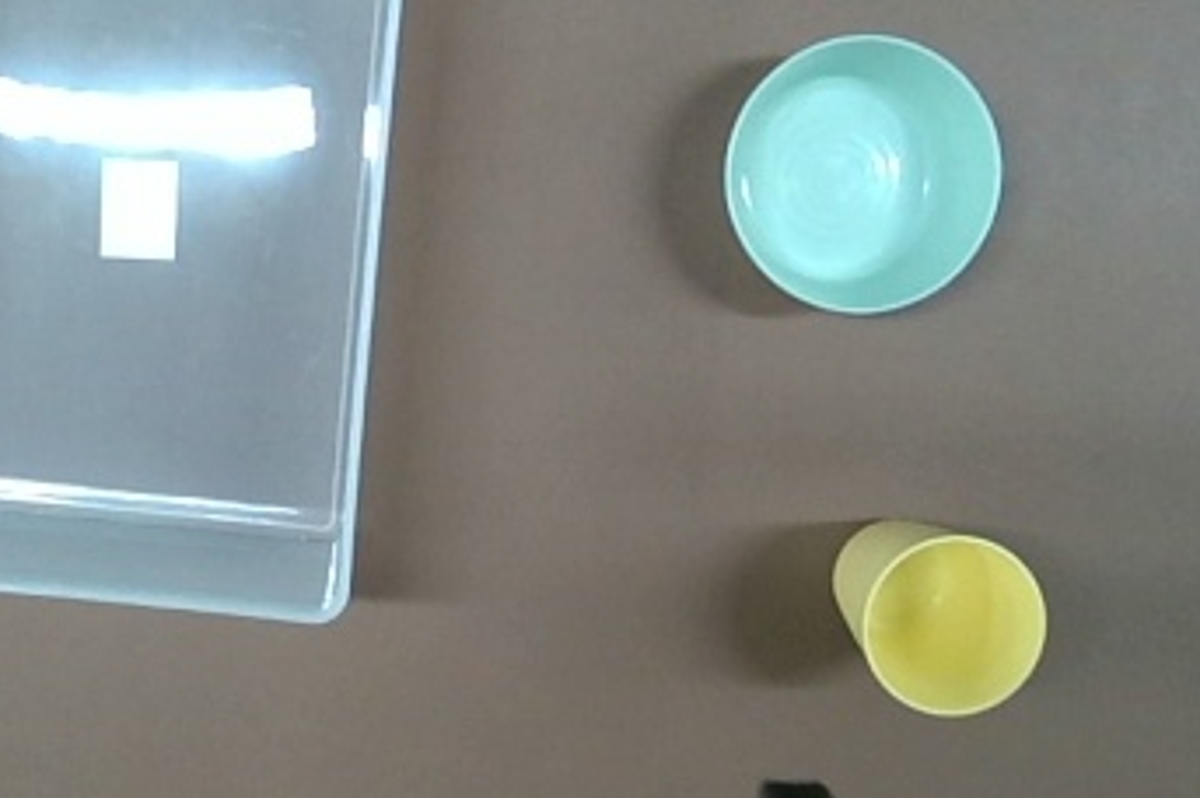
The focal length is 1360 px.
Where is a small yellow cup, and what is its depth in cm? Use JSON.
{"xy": [942, 610], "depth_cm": 60.1}
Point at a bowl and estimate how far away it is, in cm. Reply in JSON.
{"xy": [865, 145], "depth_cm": 62.3}
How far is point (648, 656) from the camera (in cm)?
64.4
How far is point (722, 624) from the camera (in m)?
0.64
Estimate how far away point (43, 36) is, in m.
0.63
